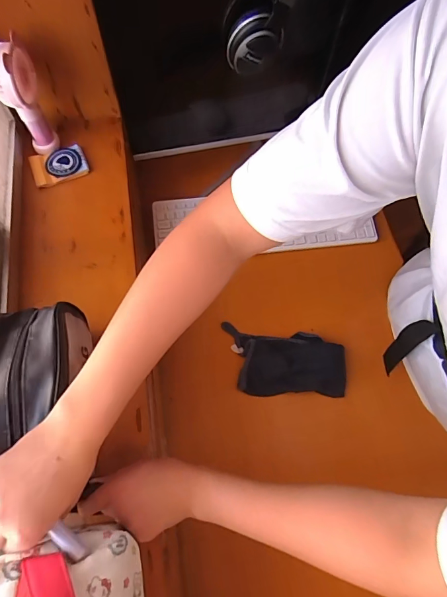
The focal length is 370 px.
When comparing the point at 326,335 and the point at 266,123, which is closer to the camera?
the point at 326,335

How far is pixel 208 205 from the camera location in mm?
346

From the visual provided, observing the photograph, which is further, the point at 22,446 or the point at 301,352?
the point at 301,352

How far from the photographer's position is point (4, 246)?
0.51 metres

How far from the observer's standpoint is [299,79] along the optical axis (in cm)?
84.2

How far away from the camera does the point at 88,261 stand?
564 mm

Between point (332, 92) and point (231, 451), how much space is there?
512 mm

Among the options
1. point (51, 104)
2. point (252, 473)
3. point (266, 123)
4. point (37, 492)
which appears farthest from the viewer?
point (266, 123)

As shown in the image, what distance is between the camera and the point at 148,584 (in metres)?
0.42

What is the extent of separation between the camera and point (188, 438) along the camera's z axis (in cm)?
58.9

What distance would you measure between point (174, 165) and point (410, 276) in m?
0.47

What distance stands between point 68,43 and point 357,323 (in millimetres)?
651

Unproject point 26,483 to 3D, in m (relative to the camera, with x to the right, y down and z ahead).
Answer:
(-0.165, 0.155, 0.310)

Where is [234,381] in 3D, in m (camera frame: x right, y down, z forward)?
(0.019, 0.141, 0.630)

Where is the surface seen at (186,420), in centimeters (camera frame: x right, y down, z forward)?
(-6.0, 19.8, 60.0)

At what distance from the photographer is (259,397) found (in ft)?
2.05

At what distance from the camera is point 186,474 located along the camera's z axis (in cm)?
40.7

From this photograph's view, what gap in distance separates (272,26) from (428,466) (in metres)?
0.68

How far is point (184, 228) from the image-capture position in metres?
0.34

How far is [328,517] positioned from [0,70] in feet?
2.17

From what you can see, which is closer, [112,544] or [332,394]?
[112,544]

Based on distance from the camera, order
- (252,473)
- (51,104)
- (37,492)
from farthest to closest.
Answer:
(51,104) → (252,473) → (37,492)

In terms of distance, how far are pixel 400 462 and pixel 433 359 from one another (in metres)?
0.21
